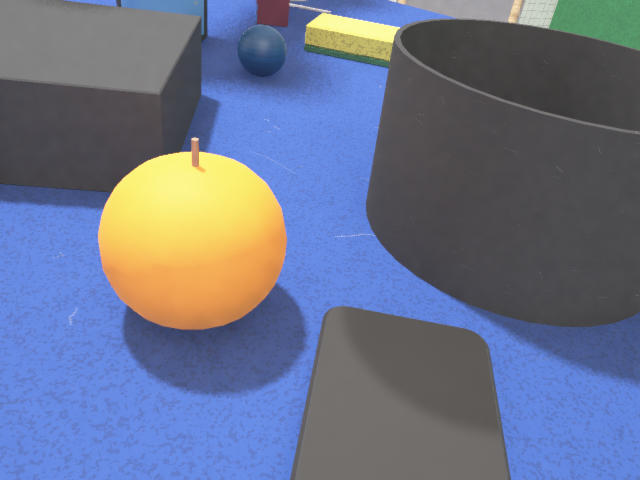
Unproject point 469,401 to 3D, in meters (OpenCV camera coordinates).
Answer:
(0.054, 0.058, 0.192)

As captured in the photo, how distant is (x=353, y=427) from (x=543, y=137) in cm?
12.5

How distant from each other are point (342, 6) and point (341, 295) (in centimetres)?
63.6

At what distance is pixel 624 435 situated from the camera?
19.8 centimetres

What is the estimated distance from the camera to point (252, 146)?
0.358m

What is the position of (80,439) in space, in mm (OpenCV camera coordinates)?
(-76, 64, 170)

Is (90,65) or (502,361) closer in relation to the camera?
(502,361)

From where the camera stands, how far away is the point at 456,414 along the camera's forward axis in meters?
0.186

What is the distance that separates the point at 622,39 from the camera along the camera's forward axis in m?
3.625

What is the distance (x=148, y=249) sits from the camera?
17.6 centimetres

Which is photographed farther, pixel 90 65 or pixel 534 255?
pixel 90 65

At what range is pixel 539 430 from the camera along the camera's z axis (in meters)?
0.195

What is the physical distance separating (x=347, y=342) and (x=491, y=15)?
1.855m

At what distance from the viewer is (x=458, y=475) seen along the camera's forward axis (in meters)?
0.167

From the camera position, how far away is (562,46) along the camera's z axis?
0.327 meters

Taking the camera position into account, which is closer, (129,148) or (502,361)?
(502,361)

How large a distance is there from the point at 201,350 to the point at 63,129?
0.466ft
